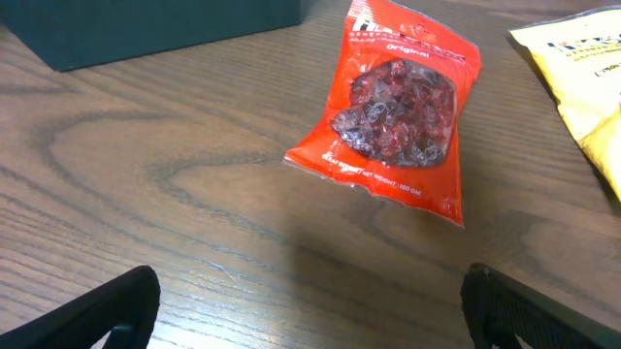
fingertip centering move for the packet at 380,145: 0.044m to the right; 0.006m up
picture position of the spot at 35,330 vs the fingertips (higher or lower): lower
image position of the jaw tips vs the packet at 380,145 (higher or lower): lower
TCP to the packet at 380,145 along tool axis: 0.110m
